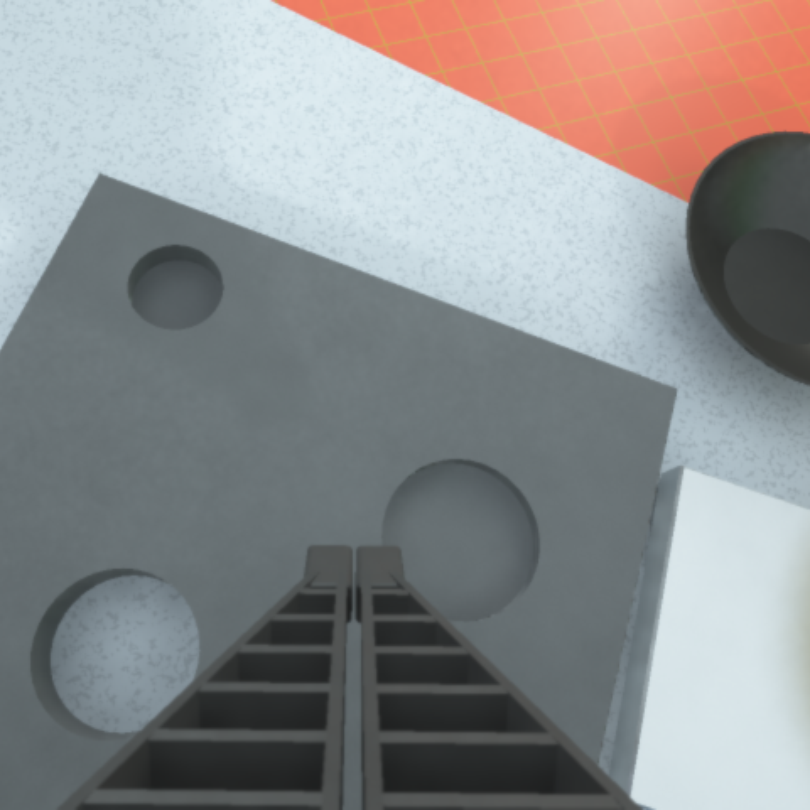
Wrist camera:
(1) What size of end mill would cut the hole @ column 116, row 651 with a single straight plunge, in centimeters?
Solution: 3.9
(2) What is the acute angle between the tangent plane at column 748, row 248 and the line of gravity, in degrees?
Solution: 90
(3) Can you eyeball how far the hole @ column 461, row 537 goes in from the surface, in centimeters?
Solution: 0.5
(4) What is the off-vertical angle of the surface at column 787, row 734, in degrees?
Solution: 90
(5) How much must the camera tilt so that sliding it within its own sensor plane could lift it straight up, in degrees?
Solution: 69
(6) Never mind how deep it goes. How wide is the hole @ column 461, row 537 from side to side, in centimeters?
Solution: 4.2
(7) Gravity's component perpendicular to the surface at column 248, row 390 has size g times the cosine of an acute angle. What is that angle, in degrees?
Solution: 0
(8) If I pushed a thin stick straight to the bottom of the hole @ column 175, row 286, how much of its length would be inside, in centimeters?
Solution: 0.9
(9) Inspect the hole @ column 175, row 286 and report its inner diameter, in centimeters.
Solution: 2.6
